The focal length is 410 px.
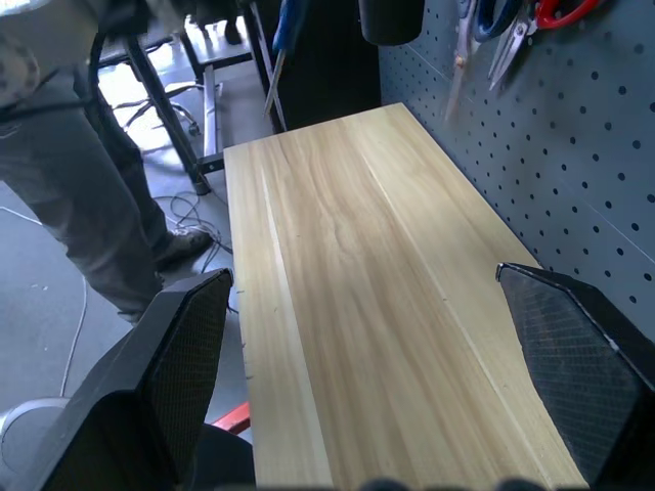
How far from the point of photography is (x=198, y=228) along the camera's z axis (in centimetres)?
143.2

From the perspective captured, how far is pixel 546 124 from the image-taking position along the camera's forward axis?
30.4cm

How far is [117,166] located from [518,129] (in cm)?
91.2

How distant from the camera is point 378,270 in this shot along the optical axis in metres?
0.393

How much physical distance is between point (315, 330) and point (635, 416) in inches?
11.99

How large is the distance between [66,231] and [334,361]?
0.723 meters

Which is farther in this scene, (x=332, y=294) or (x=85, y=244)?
(x=85, y=244)

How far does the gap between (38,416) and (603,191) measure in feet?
1.501

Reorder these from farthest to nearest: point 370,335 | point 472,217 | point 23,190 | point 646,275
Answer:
point 23,190
point 472,217
point 370,335
point 646,275

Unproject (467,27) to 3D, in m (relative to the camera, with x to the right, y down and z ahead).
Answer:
(0.136, -0.205, 0.375)

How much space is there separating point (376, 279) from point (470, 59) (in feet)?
0.757

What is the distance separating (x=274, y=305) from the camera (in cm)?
38.6

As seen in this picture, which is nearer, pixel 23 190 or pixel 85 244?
pixel 23 190

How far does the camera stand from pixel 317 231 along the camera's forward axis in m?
0.450

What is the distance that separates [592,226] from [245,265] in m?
0.316

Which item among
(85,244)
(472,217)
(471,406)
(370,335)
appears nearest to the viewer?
(471,406)

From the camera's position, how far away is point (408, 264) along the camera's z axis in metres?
0.391

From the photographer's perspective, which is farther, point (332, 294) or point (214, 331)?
point (332, 294)

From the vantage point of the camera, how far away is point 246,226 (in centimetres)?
48.3

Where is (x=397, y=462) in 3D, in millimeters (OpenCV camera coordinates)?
(51, 147, 270)

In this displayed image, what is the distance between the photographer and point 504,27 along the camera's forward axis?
304mm

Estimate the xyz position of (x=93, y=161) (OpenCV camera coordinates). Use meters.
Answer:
(-0.441, -0.161, 0.768)

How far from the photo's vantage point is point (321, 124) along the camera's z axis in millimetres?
634
